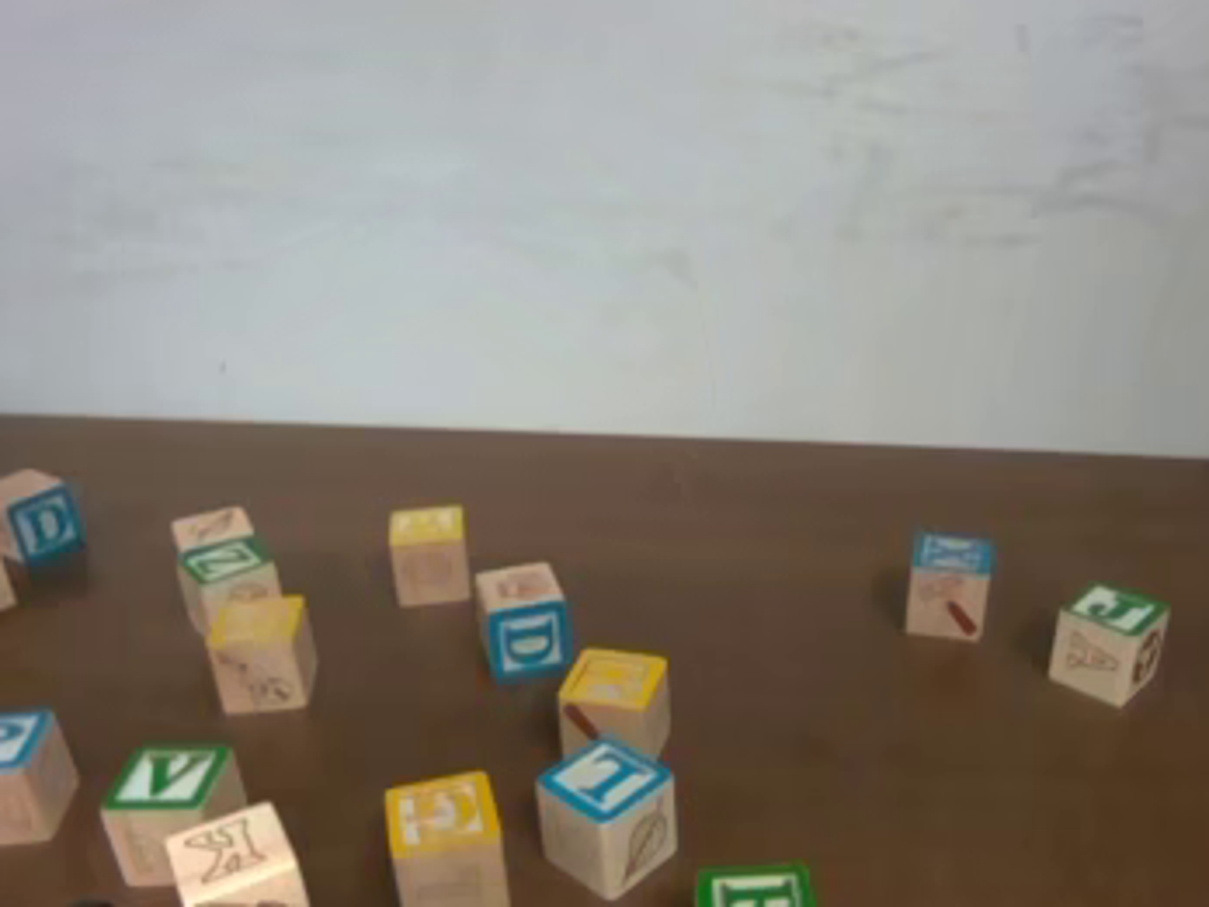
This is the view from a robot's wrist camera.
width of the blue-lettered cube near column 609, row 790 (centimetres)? Around 4.0 centimetres, I'd say.
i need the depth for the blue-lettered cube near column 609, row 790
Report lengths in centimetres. 33.0 centimetres or so.
